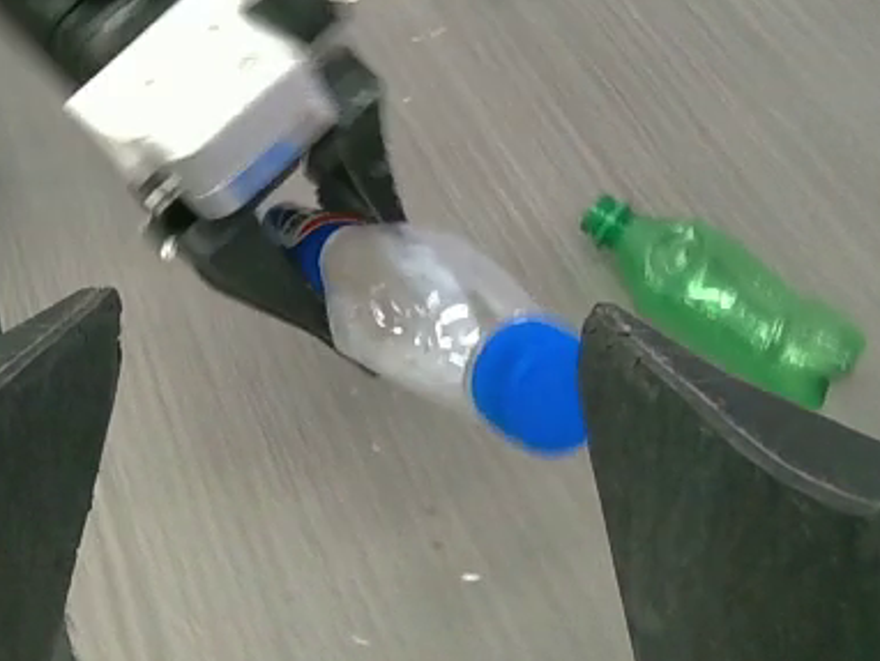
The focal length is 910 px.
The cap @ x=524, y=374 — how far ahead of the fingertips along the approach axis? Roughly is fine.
2 cm
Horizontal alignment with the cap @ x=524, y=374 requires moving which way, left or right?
right
